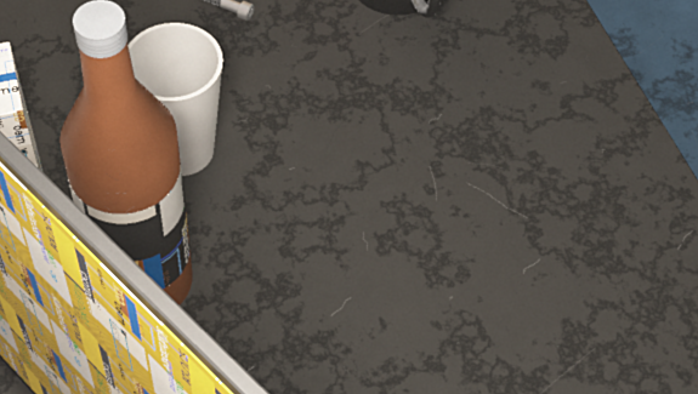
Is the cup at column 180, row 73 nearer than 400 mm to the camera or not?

No.

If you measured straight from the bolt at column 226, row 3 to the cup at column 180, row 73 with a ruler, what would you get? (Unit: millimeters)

Approx. 134 mm.

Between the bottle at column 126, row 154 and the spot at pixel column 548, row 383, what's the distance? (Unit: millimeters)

Approx. 363 mm.

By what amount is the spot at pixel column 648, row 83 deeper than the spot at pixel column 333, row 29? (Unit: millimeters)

Approx. 821 mm.

